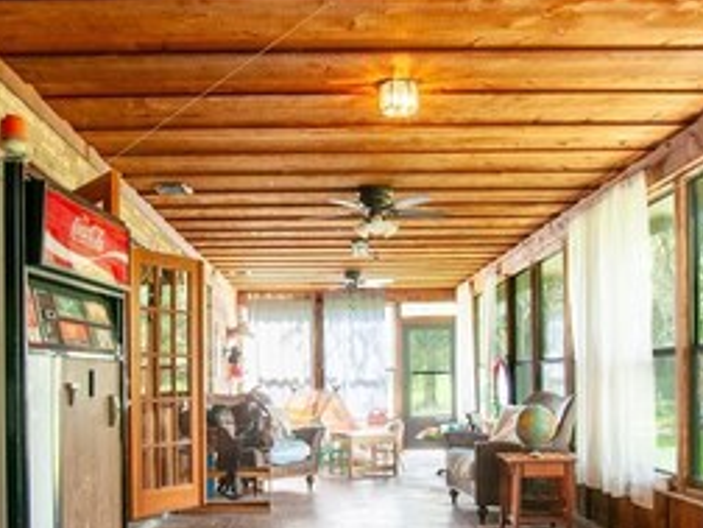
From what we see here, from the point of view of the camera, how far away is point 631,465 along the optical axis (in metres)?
4.80

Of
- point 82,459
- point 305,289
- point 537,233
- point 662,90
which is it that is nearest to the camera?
point 82,459

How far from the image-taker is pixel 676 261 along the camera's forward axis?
4779mm

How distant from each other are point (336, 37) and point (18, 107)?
147 centimetres

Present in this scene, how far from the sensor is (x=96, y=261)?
6.92 feet

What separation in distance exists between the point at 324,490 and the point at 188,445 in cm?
317

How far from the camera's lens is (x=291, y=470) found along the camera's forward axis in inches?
300

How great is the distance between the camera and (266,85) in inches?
141

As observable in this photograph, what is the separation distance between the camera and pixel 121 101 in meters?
3.79

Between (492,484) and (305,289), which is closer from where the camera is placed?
(492,484)

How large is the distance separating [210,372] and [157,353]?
357cm

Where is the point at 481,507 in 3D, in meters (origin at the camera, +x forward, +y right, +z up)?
(5.73, 1.01, -1.90)

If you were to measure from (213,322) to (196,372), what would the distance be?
3820 mm

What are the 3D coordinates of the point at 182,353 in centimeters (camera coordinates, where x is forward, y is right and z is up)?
(496, -111, -61)

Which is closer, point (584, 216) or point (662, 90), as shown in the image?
point (662, 90)

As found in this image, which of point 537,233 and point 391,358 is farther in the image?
point 391,358

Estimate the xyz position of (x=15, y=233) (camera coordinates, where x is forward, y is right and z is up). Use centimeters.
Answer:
(170, -74, 6)

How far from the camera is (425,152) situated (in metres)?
4.69

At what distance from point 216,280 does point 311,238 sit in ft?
7.00

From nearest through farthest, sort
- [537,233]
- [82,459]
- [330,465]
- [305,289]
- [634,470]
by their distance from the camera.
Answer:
[82,459] < [634,470] < [537,233] < [330,465] < [305,289]

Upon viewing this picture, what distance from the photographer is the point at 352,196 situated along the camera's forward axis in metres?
5.76

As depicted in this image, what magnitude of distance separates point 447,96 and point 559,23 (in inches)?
30.3

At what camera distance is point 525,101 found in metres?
3.90
